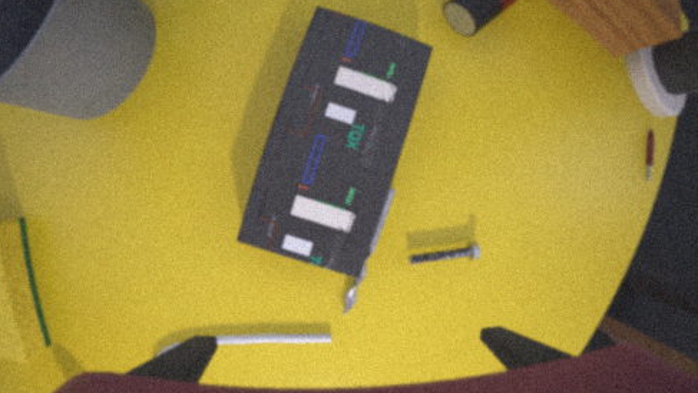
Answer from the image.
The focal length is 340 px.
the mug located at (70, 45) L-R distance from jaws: left: 12 cm
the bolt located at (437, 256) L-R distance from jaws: right: 6 cm
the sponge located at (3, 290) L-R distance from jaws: left: 23 cm
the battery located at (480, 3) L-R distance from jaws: right: 8 cm
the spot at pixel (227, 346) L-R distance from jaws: left: 7 cm
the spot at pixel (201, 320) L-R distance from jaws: left: 9 cm
